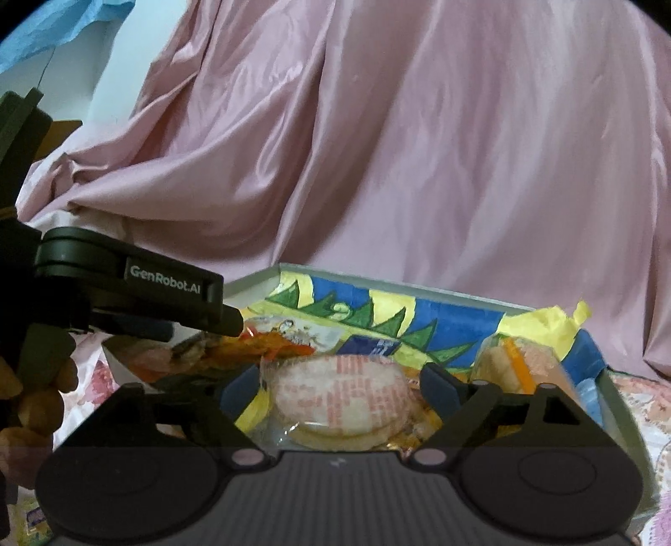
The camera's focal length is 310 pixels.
The actual distance between the round pale cracker packet at x=339, y=395 and the spot at pixel x=528, y=198 is close to 342 mm.
From the look of it, the round pale cracker packet at x=339, y=395 is 150 mm from the camera.
In the comparison between the spot at pixel x=173, y=153 and the box at x=419, y=290, the closer to the camera is the box at x=419, y=290.
From the look of it, the spot at pixel x=548, y=242 is 345 mm from the camera.
The scene depth at the spot at pixel x=429, y=233 is 409 mm.
In camera coordinates, the spot at pixel x=239, y=214 has a depth of 355 mm.
From the viewpoint of this photo, the spot at pixel x=146, y=358 is 169 mm away.
